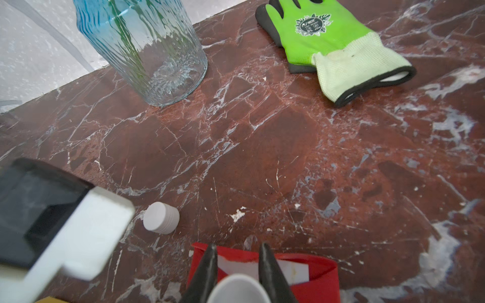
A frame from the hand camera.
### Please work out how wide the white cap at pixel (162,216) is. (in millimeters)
31 mm.

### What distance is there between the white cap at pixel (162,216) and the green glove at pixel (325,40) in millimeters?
259 mm.

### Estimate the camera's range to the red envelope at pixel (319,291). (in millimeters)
111 mm.

